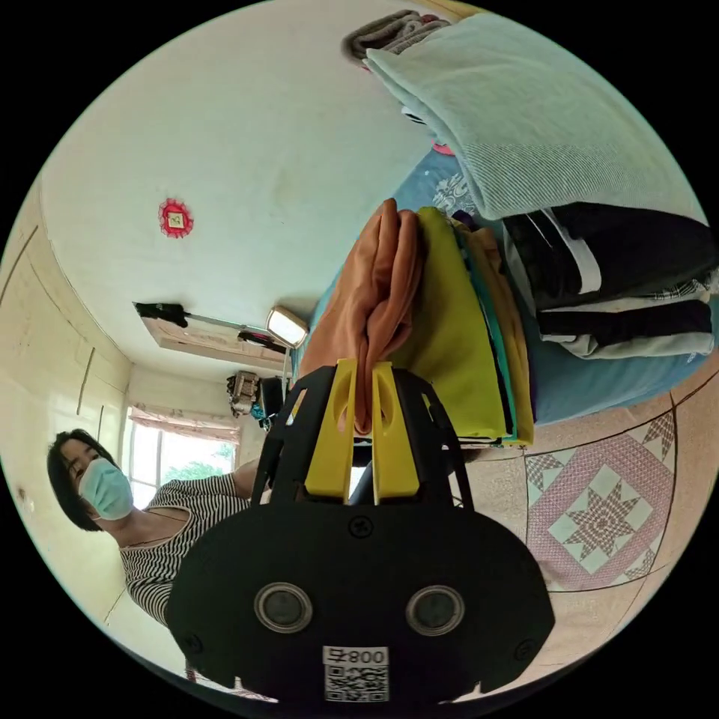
| closest between point 345,180 and point 307,210 | Point 345,180 |
| point 192,463 depth (from camera) | 311 cm |
| further back: point 408,487 or point 237,443 | Point 237,443 |
| point 389,486 or point 223,468 farther away | Point 223,468 |
| line length point 307,210 to point 192,463 | 473 cm |
